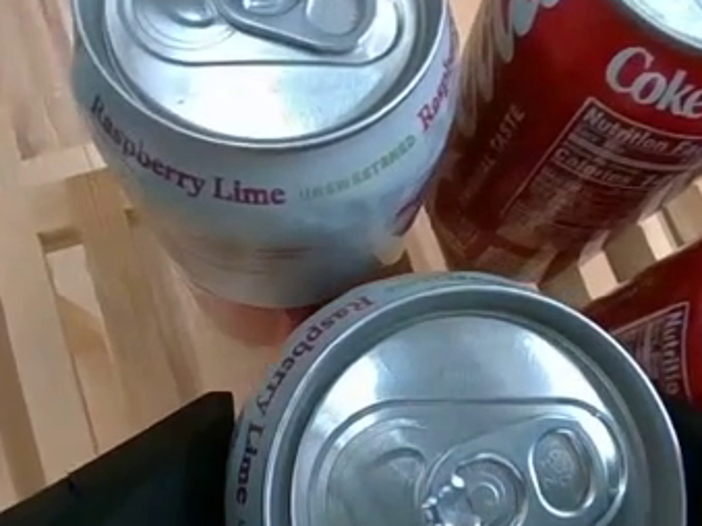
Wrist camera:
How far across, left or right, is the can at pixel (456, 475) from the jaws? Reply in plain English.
0.3cm left or so.
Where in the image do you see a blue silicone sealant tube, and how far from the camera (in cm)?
I don't see the blue silicone sealant tube anywhere in the frame.
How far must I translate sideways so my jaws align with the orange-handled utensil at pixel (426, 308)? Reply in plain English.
I don't see an orange-handled utensil.
